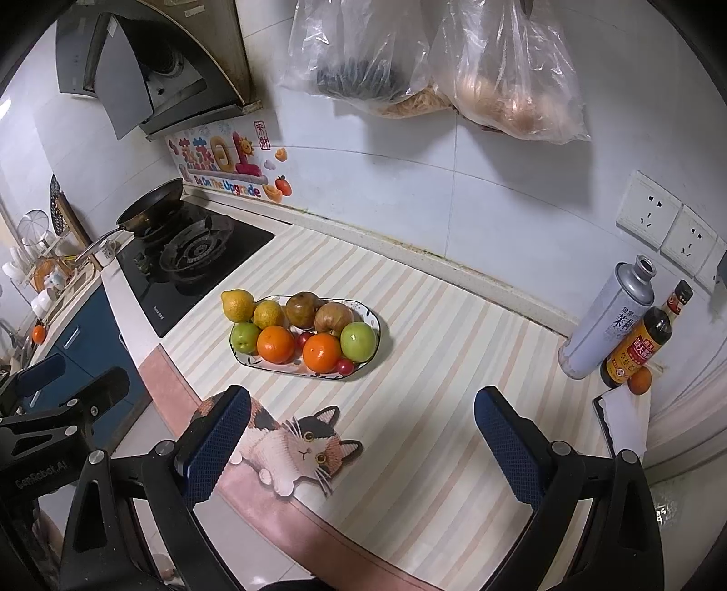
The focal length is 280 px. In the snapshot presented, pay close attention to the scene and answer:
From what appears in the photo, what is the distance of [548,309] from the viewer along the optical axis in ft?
1.437

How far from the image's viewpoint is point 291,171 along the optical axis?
61.0cm

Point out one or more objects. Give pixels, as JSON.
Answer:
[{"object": "fruit plate", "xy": [370, 320]}]

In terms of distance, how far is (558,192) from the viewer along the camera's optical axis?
29.9 centimetres

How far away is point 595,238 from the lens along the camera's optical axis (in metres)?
0.300

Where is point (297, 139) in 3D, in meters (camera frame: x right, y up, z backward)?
(-0.138, 0.368, -0.519)

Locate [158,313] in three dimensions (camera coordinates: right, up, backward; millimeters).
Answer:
(-521, -11, -583)

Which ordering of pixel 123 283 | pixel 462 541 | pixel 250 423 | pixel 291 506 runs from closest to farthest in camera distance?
pixel 462 541 → pixel 291 506 → pixel 250 423 → pixel 123 283

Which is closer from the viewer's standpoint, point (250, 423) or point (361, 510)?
point (361, 510)

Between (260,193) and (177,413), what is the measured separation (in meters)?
0.641

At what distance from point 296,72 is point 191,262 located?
22.79 inches

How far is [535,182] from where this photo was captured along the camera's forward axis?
0.314 metres

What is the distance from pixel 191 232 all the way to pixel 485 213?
80.3cm

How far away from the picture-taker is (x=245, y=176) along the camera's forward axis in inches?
29.06

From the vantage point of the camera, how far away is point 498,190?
1.195ft

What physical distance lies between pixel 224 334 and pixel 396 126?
1.662 feet

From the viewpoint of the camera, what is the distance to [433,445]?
0.364m
